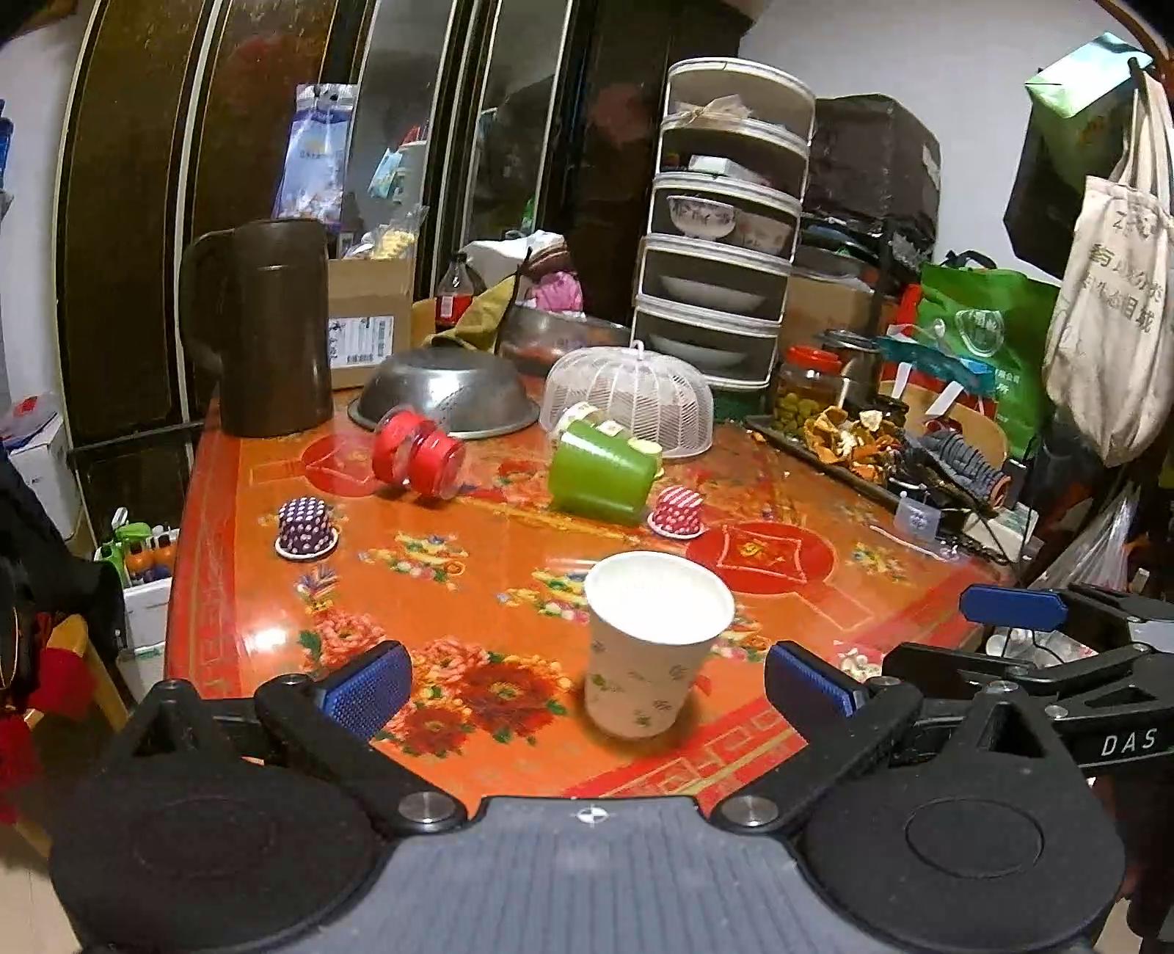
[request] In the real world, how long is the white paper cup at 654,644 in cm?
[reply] 9.4
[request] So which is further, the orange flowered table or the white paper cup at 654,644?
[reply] orange flowered table
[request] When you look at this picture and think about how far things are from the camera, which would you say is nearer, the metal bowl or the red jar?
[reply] red jar
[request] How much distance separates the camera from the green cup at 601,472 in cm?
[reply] 46.5
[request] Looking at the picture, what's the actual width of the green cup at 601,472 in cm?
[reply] 8.9
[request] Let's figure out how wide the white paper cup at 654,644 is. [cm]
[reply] 5.8
